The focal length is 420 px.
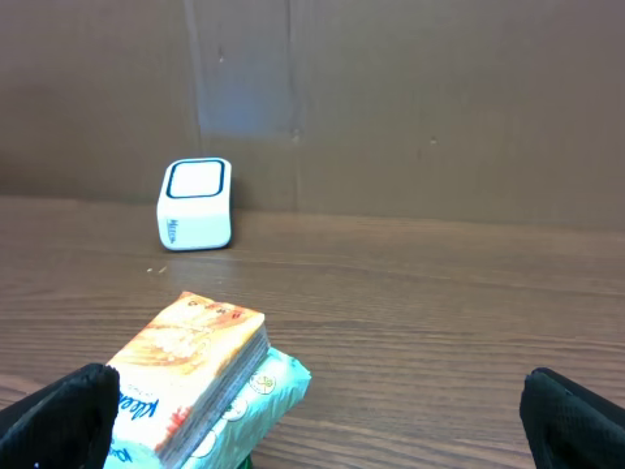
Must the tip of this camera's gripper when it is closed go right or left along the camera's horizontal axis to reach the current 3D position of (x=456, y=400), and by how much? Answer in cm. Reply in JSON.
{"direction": "right", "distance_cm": 10.8}

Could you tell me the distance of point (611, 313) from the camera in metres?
0.407

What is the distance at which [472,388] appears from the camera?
329 millimetres

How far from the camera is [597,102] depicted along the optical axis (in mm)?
501

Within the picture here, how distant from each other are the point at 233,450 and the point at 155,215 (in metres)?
0.534

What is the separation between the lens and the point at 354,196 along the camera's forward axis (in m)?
0.623

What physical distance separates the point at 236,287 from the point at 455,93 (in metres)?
0.363

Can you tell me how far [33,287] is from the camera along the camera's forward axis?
481 millimetres

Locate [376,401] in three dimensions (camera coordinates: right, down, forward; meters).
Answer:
(0.049, 0.127, 0.320)

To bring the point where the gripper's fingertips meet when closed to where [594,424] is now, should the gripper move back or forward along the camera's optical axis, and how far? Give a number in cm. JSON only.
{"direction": "back", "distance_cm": 2.6}

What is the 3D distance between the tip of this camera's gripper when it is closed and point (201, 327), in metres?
0.114

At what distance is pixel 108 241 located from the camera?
58.3 centimetres

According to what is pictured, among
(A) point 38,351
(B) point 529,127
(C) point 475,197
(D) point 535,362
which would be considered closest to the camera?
(D) point 535,362

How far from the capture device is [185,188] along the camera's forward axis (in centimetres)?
55.1

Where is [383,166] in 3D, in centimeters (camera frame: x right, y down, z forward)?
(10.0, -9.6, 59.4)

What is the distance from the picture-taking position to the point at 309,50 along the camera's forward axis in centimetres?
55.2

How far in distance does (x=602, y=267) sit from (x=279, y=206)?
0.436 meters

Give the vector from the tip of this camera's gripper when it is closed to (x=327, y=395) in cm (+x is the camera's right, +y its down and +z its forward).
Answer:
(1.0, 9.1, 23.4)

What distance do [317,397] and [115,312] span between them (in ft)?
0.777

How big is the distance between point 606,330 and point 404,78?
0.364 m

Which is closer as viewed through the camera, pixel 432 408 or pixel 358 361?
pixel 432 408

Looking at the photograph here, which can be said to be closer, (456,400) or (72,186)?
(456,400)

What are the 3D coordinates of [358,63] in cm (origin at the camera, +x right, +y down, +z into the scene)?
(6.0, -22.2, 54.5)

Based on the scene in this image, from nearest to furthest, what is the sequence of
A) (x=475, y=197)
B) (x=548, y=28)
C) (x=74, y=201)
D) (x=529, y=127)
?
(x=548, y=28) → (x=529, y=127) → (x=475, y=197) → (x=74, y=201)

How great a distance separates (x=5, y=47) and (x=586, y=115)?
0.836m

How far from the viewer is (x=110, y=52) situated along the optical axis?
2.023 feet

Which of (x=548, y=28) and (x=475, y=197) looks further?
(x=475, y=197)
